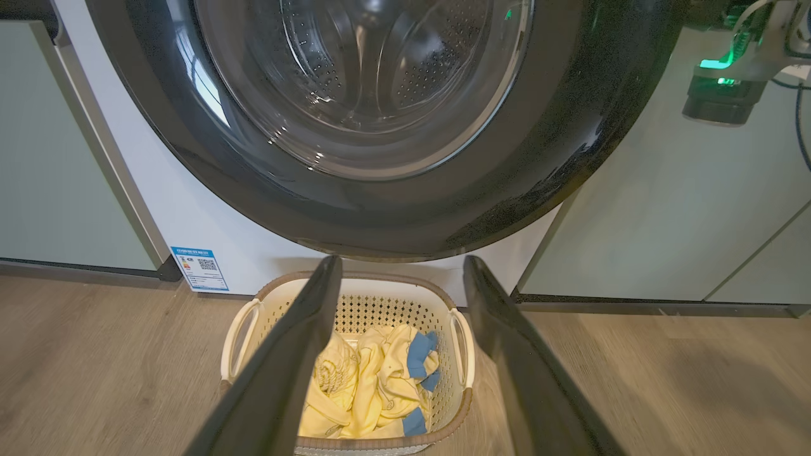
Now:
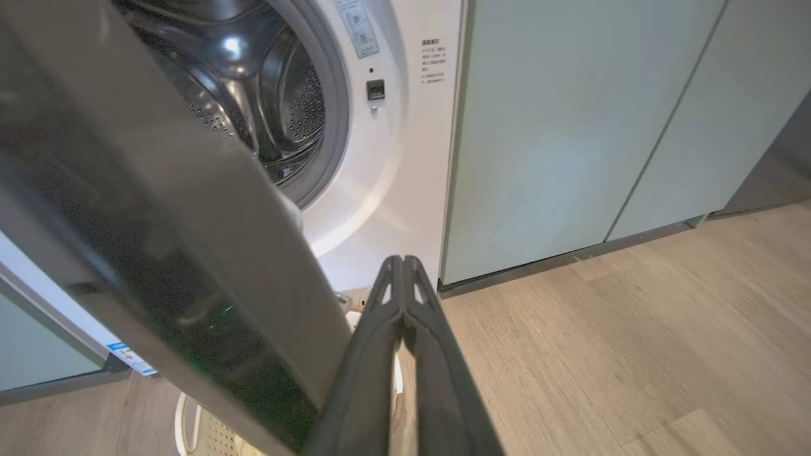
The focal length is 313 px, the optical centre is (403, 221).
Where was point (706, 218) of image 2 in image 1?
[808, 310]
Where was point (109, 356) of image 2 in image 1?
[167, 259]
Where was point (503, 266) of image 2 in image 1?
[588, 292]
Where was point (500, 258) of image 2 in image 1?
[590, 282]
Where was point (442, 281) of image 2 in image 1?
[518, 289]
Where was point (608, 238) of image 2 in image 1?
[708, 298]
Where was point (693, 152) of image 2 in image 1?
out of view
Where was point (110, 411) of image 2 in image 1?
[149, 316]
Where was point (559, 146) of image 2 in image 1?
[711, 171]
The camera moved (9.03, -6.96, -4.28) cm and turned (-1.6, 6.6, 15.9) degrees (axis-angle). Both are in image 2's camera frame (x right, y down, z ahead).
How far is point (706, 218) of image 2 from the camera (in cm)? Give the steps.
Match in image 1: (808, 310)
Lens distortion: too large to triangulate
Estimated depth ≈ 91.4 cm
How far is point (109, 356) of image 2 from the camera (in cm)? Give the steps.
Match in image 1: (167, 259)
Lens distortion: too large to triangulate
Estimated depth ≈ 53.3 cm
